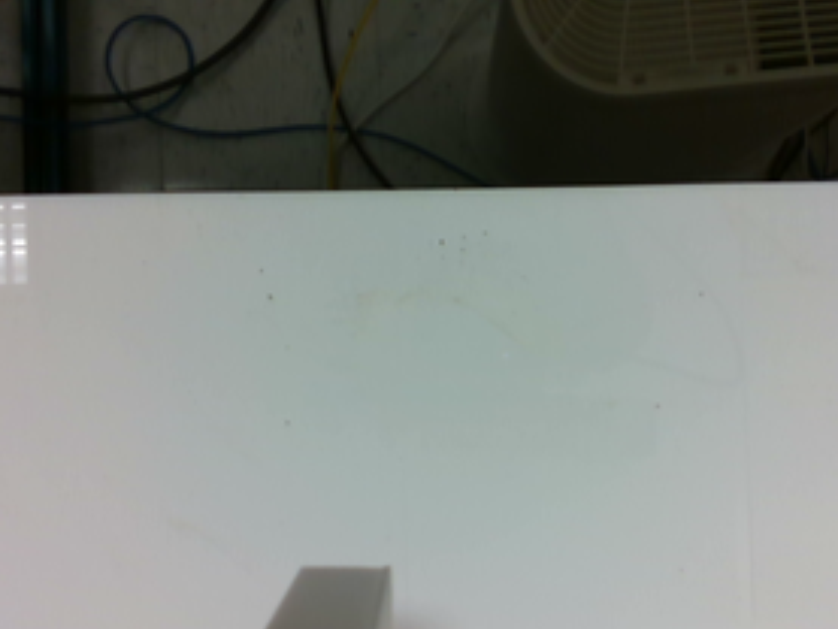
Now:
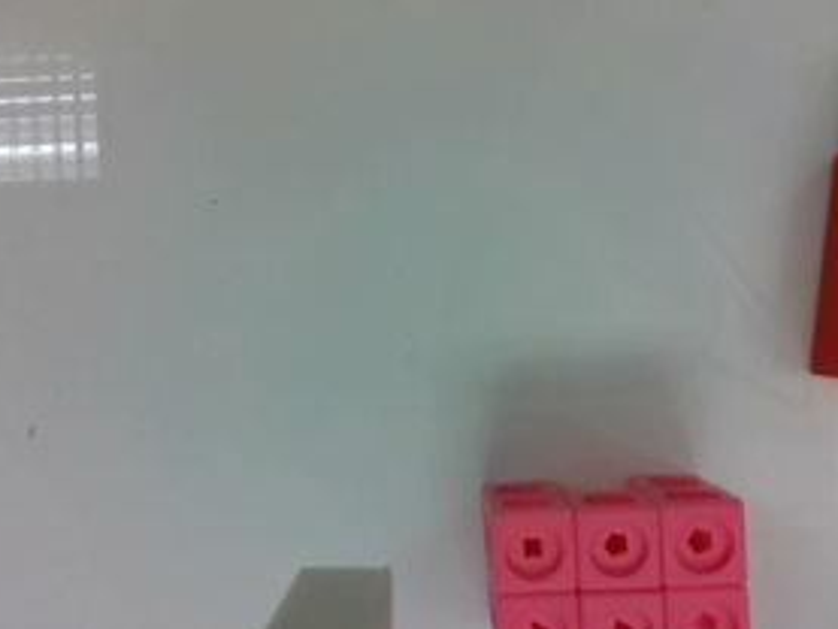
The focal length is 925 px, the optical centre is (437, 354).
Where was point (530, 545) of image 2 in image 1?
out of view
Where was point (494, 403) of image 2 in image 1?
out of view
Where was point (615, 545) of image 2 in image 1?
out of view
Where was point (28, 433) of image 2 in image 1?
out of view
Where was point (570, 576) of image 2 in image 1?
out of view
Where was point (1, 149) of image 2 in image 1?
out of view
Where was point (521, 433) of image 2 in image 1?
out of view
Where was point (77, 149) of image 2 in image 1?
out of view
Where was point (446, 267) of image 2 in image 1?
out of view
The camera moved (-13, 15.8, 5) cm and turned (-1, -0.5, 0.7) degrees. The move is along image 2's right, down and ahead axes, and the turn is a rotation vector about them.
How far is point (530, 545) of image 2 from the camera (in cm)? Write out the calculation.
Same point in image 1: out of view, so can't triangulate
Estimated depth ≈ 21.8 cm
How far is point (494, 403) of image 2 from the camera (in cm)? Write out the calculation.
Same point in image 1: out of view, so can't triangulate
Estimated depth ≈ 25.3 cm
